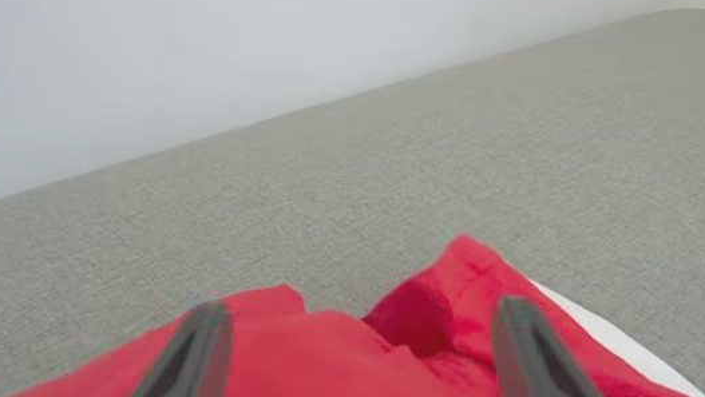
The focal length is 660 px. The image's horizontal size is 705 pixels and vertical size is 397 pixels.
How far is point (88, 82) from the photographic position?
18.81 inches

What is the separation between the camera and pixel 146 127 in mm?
518

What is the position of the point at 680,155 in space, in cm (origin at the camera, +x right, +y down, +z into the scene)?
(21.4, -2.7, 45.3)

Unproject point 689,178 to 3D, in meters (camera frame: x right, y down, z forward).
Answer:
(0.210, -0.012, 0.430)

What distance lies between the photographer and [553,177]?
1.357 feet

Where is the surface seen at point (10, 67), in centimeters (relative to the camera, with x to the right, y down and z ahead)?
(-22.6, -8.6, 44.2)

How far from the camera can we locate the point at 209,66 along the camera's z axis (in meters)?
0.527

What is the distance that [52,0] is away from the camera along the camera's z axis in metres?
0.439

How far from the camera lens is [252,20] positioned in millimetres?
534

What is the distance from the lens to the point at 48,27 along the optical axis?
444mm

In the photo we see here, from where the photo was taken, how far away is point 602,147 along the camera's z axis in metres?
0.455

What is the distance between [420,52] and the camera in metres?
0.650

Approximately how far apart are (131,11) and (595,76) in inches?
14.13
